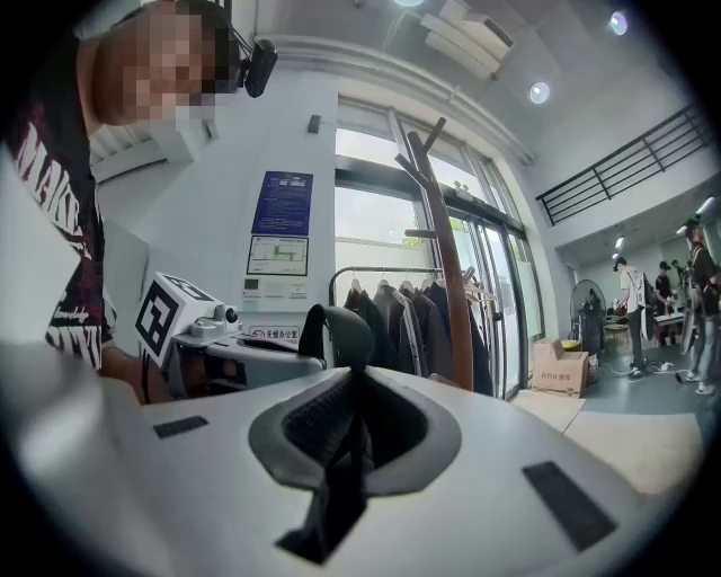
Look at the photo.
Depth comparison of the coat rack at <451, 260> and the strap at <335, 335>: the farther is the coat rack.
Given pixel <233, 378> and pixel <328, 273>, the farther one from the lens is pixel <328, 273>.
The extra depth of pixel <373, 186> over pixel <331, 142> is 0.404 metres.
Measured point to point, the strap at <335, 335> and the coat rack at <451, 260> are 0.252 metres apart.
